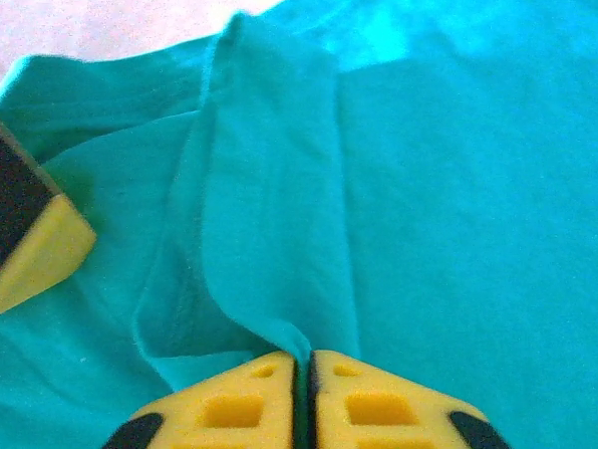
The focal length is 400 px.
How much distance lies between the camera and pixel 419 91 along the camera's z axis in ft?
0.46

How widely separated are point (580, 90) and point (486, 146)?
0.04m

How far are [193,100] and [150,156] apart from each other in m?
0.03

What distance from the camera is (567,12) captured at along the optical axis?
150 mm

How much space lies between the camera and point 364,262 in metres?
0.13

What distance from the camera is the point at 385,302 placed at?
0.406 ft

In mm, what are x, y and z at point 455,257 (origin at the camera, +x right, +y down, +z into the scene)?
(51, 11, 128)

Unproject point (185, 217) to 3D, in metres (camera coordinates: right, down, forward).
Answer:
(-0.035, -0.002, 0.123)

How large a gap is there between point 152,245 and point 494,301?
11.0cm

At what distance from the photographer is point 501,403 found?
0.12 m

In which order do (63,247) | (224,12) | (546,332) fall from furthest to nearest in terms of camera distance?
(224,12), (546,332), (63,247)

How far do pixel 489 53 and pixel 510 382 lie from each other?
0.376 feet

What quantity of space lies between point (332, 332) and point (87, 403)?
0.235ft

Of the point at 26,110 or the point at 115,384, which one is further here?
the point at 26,110

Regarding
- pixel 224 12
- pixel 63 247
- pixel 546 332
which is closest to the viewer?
pixel 63 247

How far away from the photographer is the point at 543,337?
0.12 metres

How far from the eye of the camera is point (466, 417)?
0.06m

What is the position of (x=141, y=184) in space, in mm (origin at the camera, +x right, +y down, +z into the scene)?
(-51, -13, 127)

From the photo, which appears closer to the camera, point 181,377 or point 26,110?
point 181,377

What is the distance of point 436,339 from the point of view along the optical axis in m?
0.12

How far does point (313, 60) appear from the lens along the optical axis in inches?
5.46

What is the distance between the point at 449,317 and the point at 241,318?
65mm

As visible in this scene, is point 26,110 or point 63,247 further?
point 26,110
